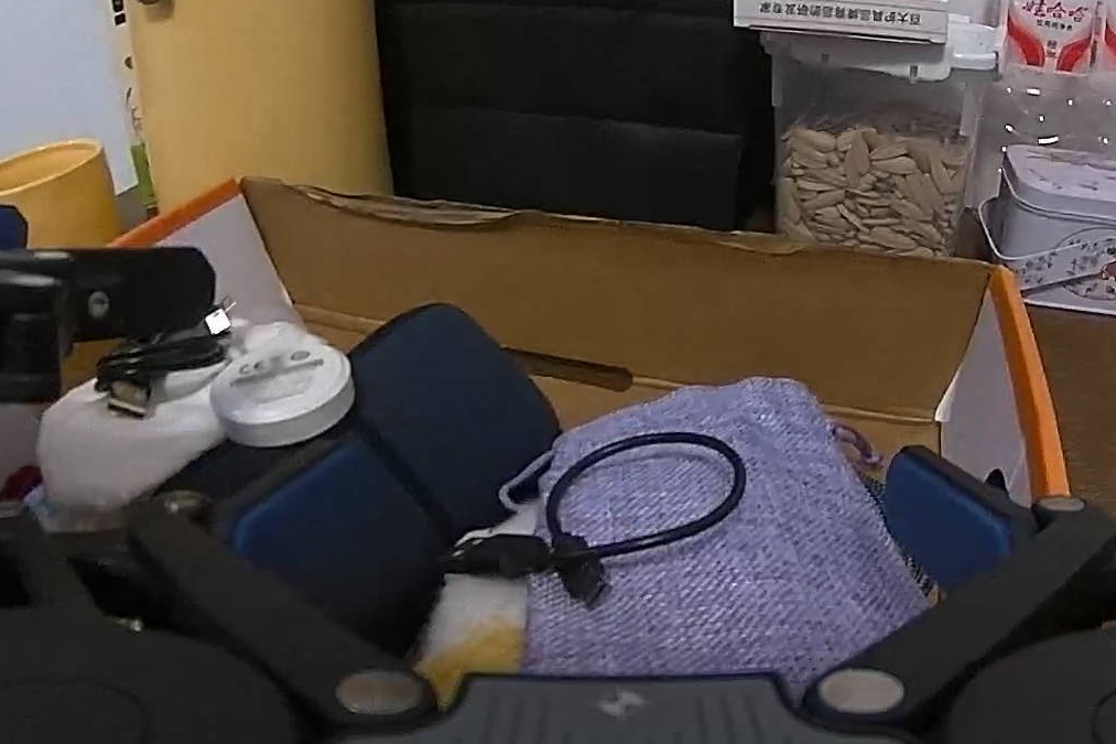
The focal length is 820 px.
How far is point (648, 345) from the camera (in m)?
0.32
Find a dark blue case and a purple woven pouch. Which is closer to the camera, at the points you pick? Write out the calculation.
Dark blue case: pixel (447, 411), depth ≈ 23.3 cm
Purple woven pouch: pixel (770, 574), depth ≈ 16.2 cm
Compare the depths: 16.2 < 23.3
Answer: purple woven pouch
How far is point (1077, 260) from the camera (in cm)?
36.1
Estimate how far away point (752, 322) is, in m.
0.30
